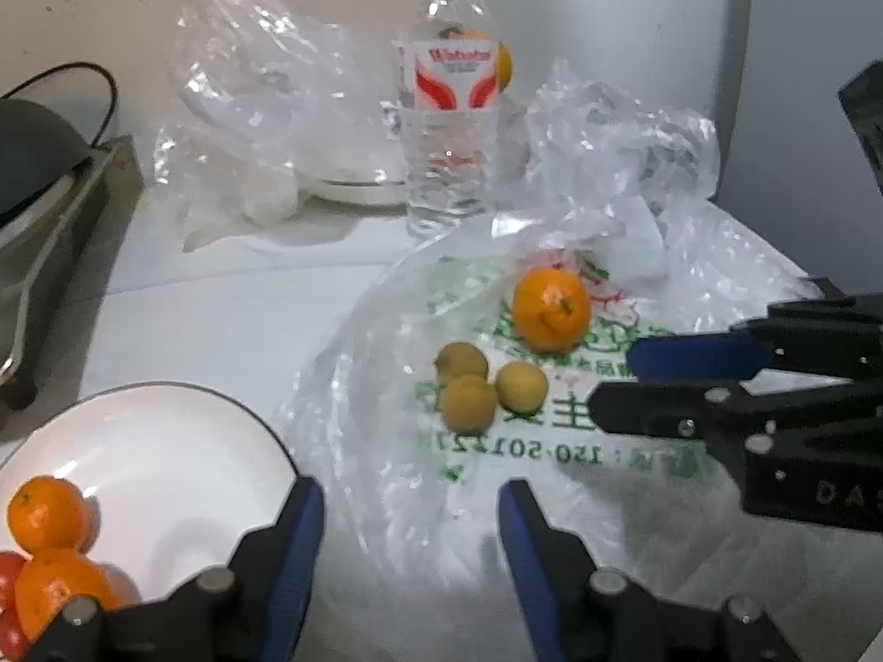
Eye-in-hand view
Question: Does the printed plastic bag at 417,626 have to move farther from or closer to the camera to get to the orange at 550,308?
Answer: farther

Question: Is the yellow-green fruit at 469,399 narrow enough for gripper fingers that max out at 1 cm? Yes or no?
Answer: no

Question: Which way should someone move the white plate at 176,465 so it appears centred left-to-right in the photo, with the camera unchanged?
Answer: right

